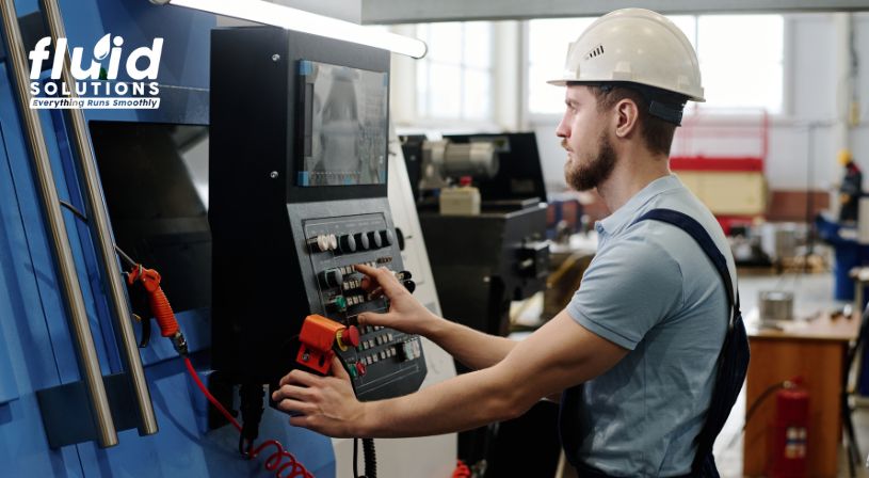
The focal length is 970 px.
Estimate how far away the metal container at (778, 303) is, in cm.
504.3
